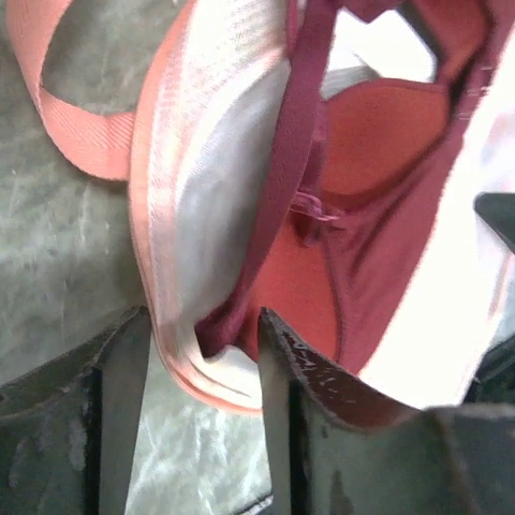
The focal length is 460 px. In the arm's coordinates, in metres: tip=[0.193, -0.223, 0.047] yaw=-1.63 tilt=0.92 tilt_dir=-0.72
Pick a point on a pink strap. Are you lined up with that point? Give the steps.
Pink strap: at (91, 136)
Where the gripper would land if it went straight down: (184, 306)
Gap right in the picture ≈ -0.023 m
Gap up in the picture ≈ 0.056 m
Picture right, in the arm's axes = (cos(yaw), sin(yaw)) = (cos(-1.63), sin(-1.63)) = (-0.059, -0.998)
Picture up, in the arm's axes = (-sin(yaw), cos(yaw)) = (0.998, -0.059)
Move = gap right × picture right + gap up × picture up = -0.023 × (-0.059, -0.998) + 0.056 × (0.998, -0.059) = (0.057, 0.020) m
Goal = tip + move = (0.193, -0.223) + (0.057, 0.020) = (0.250, -0.203) m
Distance to move = √(0.057² + 0.020²) = 0.060 m
Lined up (within 0.02 m)? 0.060 ≥ 0.02, so no
